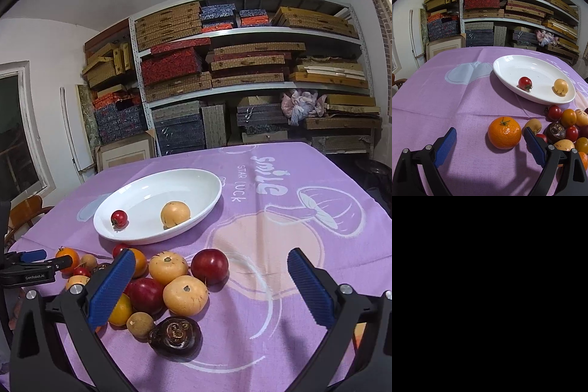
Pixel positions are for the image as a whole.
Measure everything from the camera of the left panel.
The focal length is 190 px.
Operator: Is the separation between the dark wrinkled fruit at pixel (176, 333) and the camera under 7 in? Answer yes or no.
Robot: yes
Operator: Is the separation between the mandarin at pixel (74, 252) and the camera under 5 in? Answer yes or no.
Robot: no
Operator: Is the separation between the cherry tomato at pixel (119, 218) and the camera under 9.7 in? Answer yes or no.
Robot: no
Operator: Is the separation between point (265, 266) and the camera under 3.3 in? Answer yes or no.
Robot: no
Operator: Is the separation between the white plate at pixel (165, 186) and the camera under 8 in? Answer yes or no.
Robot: no
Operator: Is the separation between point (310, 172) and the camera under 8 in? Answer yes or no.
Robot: no
